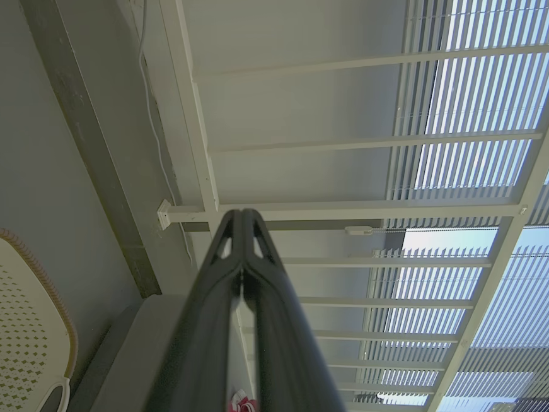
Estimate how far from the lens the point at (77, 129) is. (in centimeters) 64.0 centimeters
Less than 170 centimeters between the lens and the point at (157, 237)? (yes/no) yes
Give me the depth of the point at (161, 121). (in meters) 0.987 meters
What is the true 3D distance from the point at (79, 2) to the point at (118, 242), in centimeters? 58.5 centimeters
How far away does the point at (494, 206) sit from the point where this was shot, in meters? 0.873 meters
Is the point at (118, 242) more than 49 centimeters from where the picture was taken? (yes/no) yes
